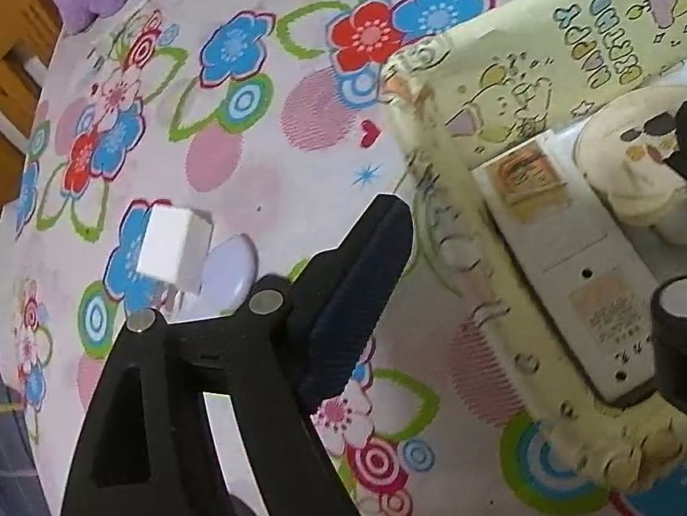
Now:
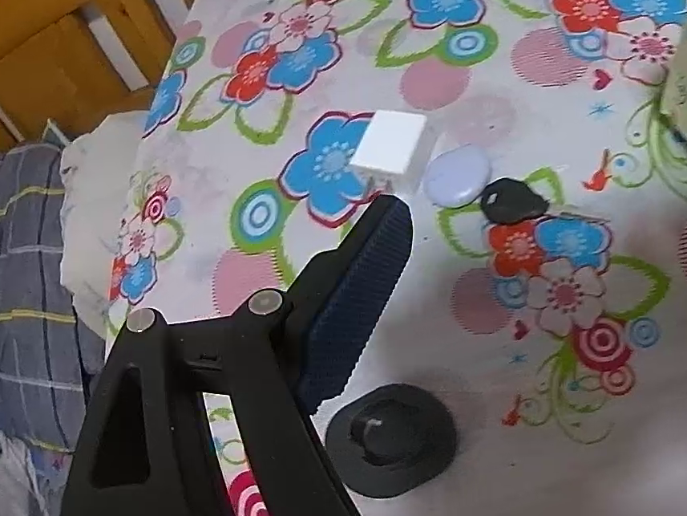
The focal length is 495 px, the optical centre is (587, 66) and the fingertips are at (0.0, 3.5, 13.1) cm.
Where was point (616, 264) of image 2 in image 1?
[380, 378]
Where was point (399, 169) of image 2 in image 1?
[171, 276]
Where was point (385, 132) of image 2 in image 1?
[159, 232]
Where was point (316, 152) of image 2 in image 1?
[126, 247]
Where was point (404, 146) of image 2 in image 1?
[173, 249]
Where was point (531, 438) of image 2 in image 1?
out of view
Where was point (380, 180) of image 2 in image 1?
[162, 286]
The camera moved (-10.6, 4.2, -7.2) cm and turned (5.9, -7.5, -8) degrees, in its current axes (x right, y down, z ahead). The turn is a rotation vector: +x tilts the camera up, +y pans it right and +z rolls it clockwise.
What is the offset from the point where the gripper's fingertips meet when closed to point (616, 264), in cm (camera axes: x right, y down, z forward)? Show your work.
In image 1: (380, 378)
Lens distortion: too large to triangulate
Depth by eye ~ 24.7 cm
Right of the camera ~ 1.5 cm
Down from the camera ~ 10.5 cm
Offset = (right, down, depth) - fingertips = (1.5, 10.5, 24.7) - (0.0, 3.5, 13.1) = (1.5, 7.0, 11.6) cm
Between the fingers? no
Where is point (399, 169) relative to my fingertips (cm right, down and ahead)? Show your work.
In image 1: (171, 276)
Lens distortion: too large to triangulate
Depth by eye ~ 26.5 cm
Right of the camera ~ -10.8 cm
Down from the camera ~ 5.9 cm
Offset = (right, down, depth) - fingertips = (-10.8, 5.9, 26.5) - (0.0, 3.5, 13.1) = (-10.8, 2.4, 13.4) cm
Between the fingers? no
